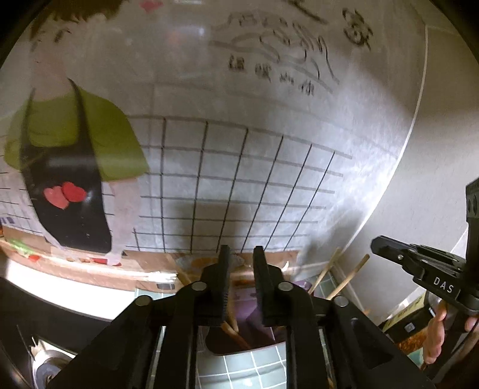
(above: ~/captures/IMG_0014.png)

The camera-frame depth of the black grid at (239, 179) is 209 millimeters.
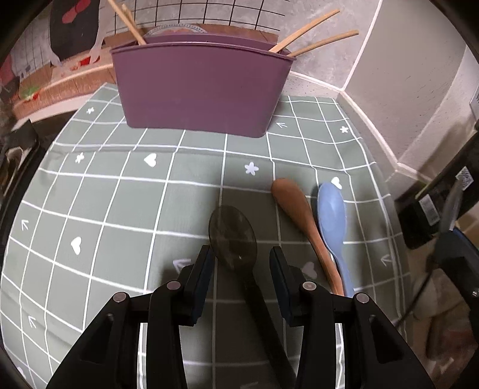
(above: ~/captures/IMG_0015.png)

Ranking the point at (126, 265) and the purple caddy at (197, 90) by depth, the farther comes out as the purple caddy at (197, 90).
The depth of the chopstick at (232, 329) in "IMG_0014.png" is 199 millimeters.
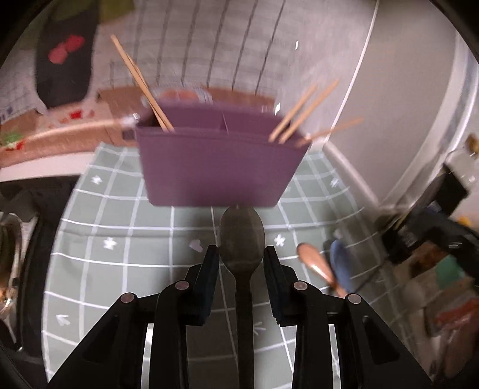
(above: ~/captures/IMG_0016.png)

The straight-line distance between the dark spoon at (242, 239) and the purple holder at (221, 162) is 91 millimeters.
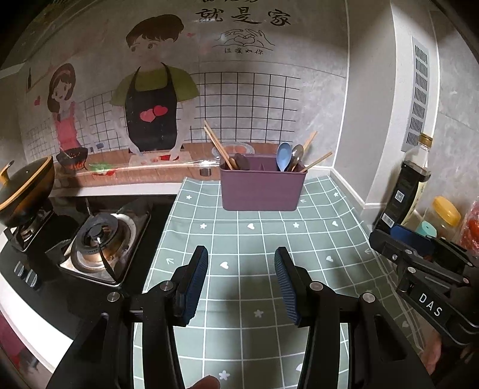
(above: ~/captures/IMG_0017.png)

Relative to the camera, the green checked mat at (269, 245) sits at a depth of 343 millimeters.
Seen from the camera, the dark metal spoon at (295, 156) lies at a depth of 404 millimeters.
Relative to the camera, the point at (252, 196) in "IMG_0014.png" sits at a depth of 227 millimeters.
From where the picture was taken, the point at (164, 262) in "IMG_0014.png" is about 268 millimeters away.
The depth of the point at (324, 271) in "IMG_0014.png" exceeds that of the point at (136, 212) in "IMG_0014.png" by 70 millimeters.
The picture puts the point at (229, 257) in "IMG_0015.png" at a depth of 127 millimeters.
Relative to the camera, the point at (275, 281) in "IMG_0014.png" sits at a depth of 86 millimeters.
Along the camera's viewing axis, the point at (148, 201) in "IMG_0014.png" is 197 millimeters out.
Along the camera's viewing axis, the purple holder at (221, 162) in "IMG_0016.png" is 180 millimeters out.
